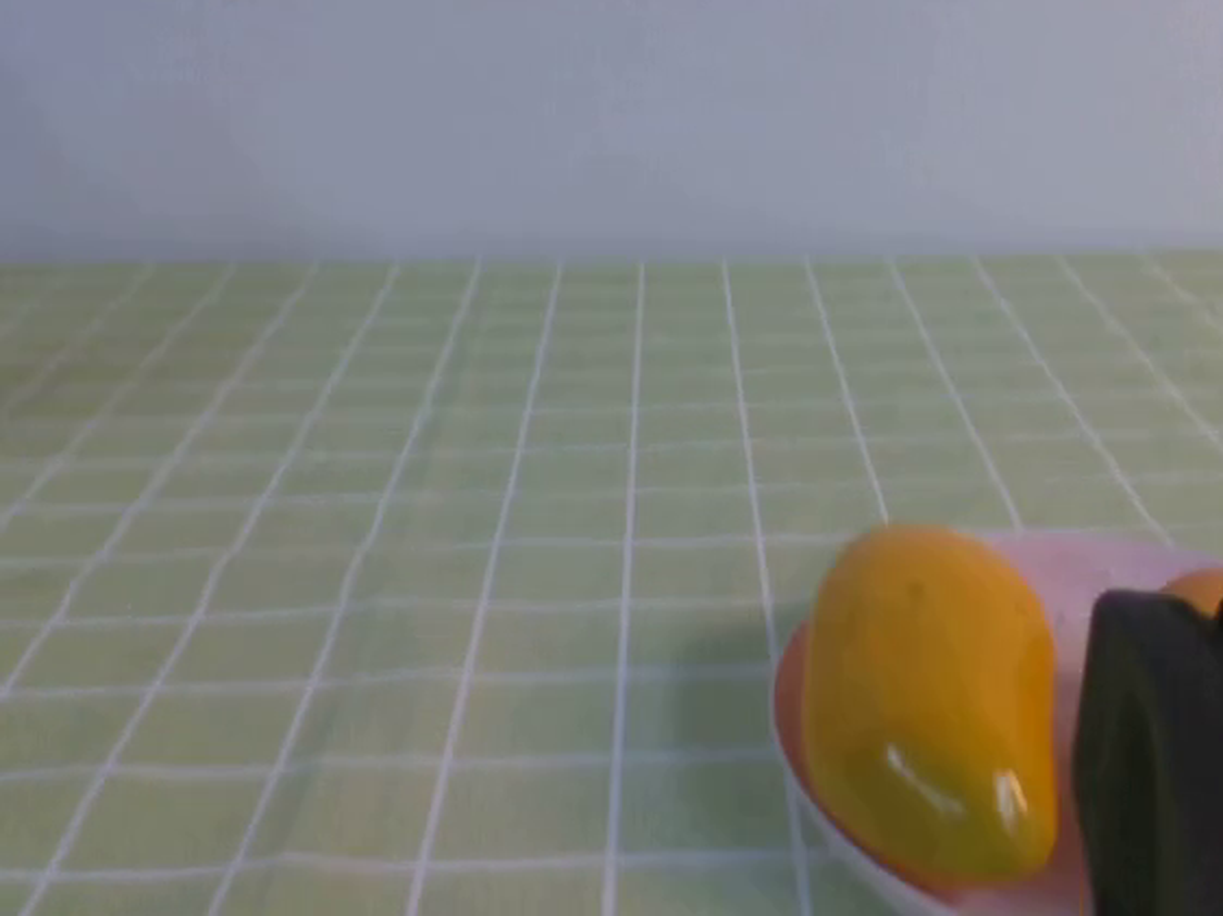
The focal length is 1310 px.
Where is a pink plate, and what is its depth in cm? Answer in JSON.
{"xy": [1071, 568], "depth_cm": 43.0}
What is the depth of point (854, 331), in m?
0.67
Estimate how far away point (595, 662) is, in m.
0.41
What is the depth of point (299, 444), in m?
0.56
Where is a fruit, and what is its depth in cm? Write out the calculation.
Position in the image: (930, 642)
Edges: (804, 706), (1052, 706)
Size in the image = 1052 - 804 = 248 px
True size ≈ 6.0 cm
Distance = focal length · true size / size in the image = 1310 · 6.0 / 248 = 31.7 cm
